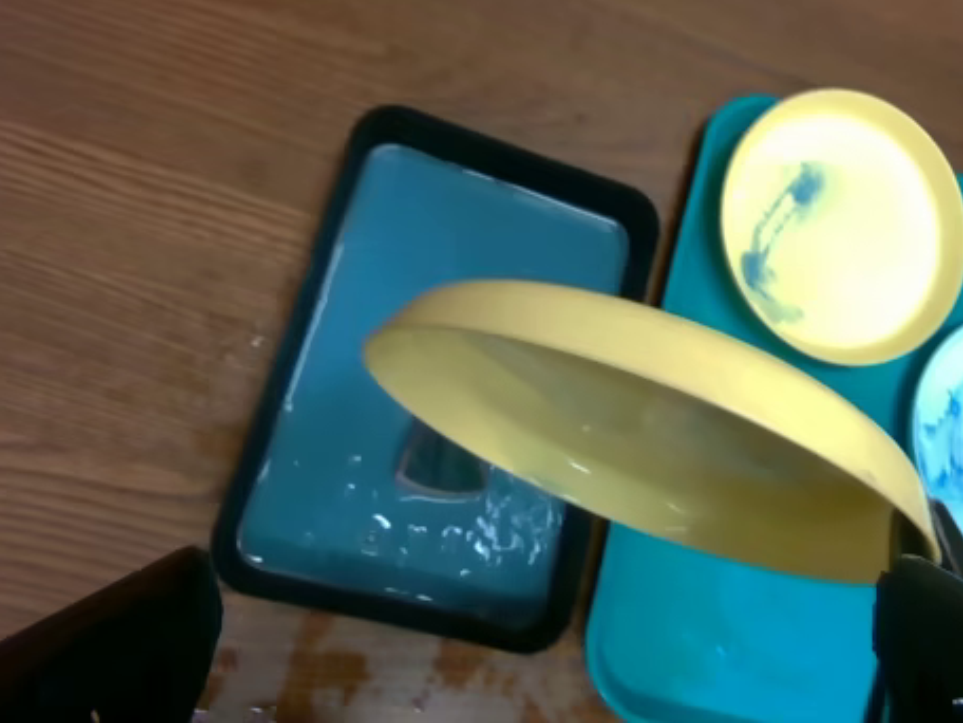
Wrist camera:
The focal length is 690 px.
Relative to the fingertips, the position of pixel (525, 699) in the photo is lower.
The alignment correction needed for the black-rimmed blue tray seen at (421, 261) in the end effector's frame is 0.076 metres to the left and 0.063 metres down.
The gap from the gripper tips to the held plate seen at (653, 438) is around 0.160 metres.
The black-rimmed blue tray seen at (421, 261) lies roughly 0.333 metres from the fingertips.
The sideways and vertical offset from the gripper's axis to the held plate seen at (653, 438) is 0.038 metres to the right and 0.069 metres down.
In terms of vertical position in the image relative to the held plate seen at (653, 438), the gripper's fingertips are further down.
